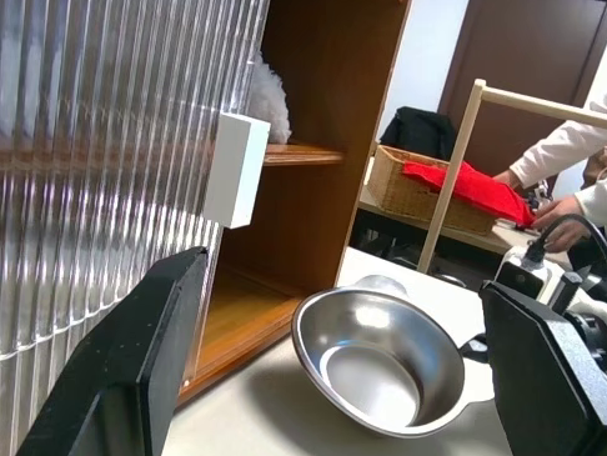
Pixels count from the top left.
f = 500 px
In terms of depth, which comes first from the camera: the wicker basket at pixel (414, 184) or the surface at (244, 88)?
Answer: the surface at (244, 88)
How far away from the viewer does the surface at (119, 36) sit (mm)? No need to be exact.
Answer: 198 mm
Range to the surface at (324, 105) (mm)? No need to be exact.
Answer: 480 mm
Between the surface at (214, 116) and the surface at (143, 46), which is nearer the lens?
Answer: the surface at (143, 46)
So how far is the surface at (214, 116) from the surface at (143, 46) (mm)? No need to be exact.
Answer: 63 mm
What is the distance between the camera and the surface at (39, 185) (mm)? No need to be exact.
Answer: 187 mm
